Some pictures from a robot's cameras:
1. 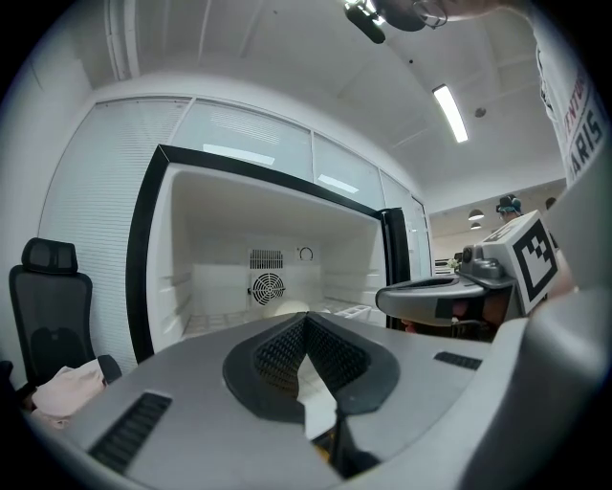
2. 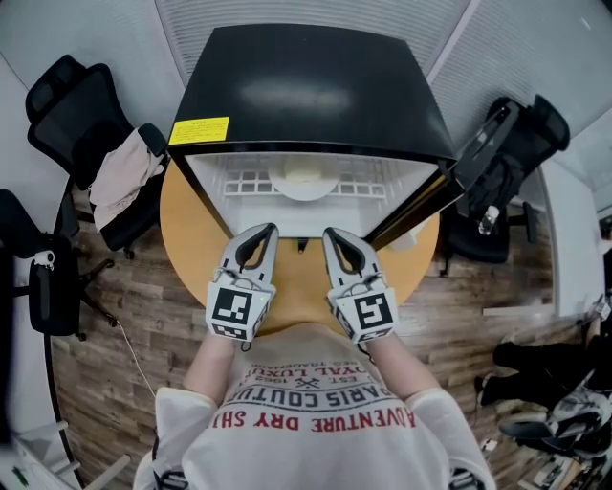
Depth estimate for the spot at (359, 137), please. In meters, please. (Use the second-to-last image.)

1.61 meters

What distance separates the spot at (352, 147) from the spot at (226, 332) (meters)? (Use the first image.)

1.91 meters

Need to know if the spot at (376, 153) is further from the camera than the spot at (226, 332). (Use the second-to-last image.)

Yes

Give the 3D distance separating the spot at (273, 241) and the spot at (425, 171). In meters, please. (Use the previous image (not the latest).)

4.22 meters

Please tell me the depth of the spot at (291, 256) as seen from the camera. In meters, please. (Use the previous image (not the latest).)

0.39 meters

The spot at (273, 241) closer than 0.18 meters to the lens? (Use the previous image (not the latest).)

No

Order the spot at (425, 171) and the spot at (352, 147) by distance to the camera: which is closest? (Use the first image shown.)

The spot at (352, 147)

